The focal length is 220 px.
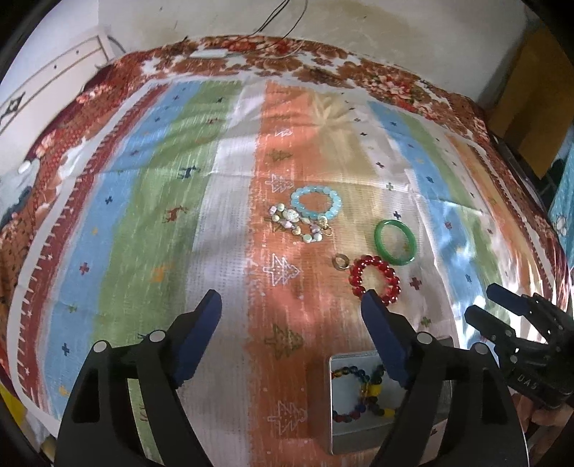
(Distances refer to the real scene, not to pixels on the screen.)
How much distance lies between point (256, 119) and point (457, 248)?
0.474m

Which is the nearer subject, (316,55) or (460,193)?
(460,193)

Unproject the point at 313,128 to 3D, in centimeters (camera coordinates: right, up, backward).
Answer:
(4.7, 22.9, -42.2)

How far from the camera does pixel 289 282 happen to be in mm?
248

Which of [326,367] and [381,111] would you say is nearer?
[326,367]

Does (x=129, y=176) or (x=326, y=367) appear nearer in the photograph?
(x=326, y=367)

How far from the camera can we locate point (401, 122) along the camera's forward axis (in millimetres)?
548

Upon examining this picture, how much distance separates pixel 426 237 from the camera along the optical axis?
0.321 meters

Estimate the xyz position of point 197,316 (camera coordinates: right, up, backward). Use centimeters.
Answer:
(-4.1, -3.5, -8.7)

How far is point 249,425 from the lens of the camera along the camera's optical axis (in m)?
0.154

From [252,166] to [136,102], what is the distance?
0.449 meters

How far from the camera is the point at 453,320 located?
24.0cm

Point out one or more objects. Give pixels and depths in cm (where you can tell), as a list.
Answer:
- metal tin (359, 435)
- black-and-yellow bead bracelet (377, 388)
- striped bedspread (151, 223): 25.1 cm
- multicolored bead bracelet (348, 395)

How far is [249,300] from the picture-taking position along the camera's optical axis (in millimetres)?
227

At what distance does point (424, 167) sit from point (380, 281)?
13.33 inches

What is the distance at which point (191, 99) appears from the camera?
1.398ft

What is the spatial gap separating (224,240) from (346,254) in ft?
0.507

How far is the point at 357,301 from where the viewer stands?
0.249 metres
